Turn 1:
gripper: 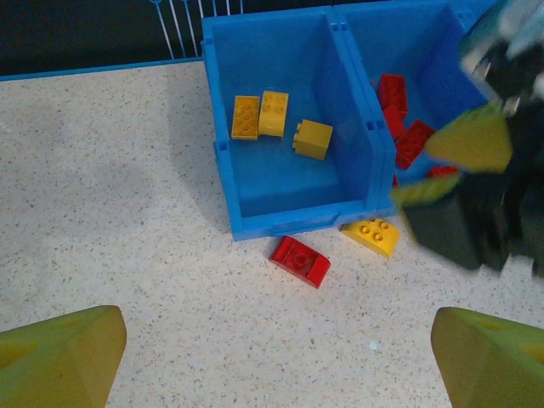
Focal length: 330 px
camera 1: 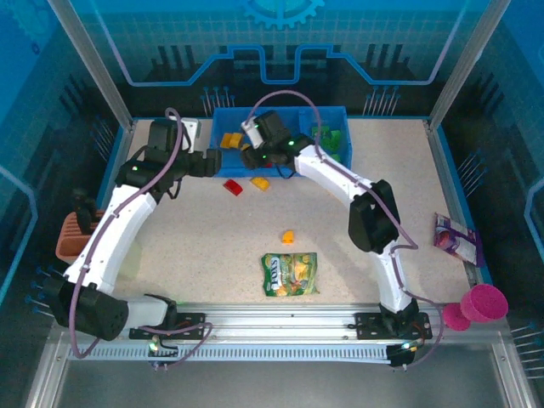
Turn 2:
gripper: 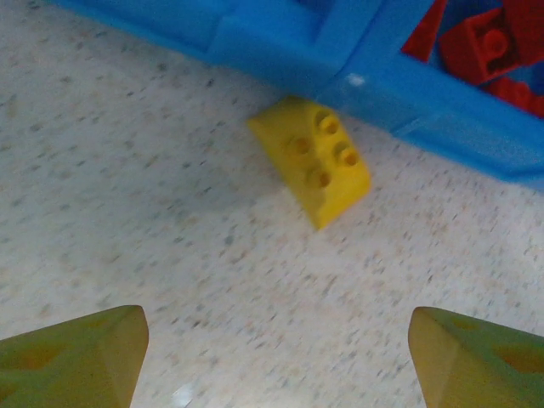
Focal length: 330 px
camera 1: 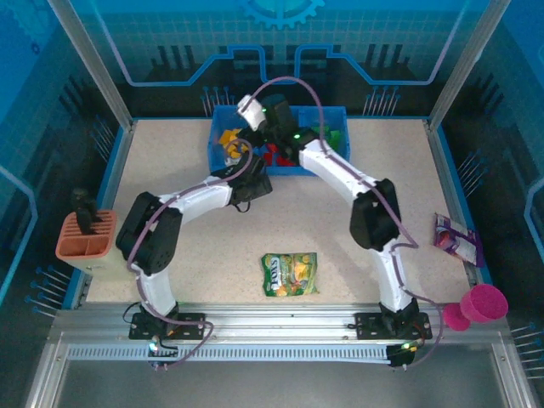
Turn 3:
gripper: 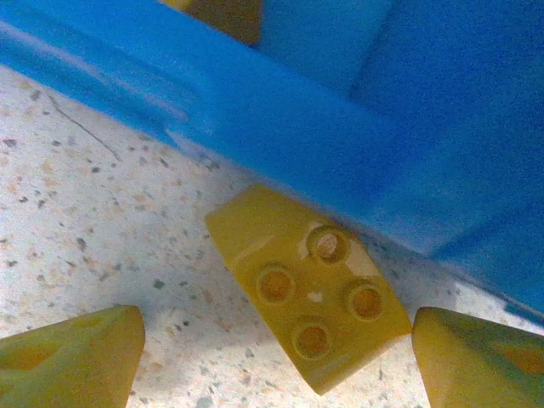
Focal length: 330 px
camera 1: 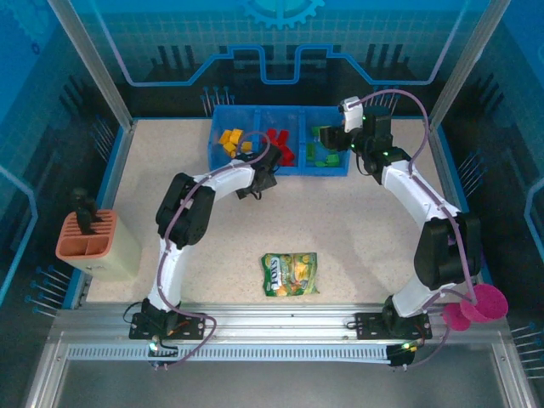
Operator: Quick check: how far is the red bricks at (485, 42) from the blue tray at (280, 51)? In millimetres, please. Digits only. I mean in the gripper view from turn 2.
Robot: 126
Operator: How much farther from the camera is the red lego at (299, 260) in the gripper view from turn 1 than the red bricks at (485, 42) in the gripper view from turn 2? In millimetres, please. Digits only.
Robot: 193
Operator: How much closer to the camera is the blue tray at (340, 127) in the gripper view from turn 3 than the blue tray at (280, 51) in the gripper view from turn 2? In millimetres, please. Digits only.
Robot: 62
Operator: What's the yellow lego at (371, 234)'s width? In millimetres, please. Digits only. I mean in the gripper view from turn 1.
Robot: 35
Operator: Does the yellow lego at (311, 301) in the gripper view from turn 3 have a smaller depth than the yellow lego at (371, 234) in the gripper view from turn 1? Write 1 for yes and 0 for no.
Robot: 1
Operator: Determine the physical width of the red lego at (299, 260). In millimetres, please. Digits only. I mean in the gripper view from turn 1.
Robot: 35
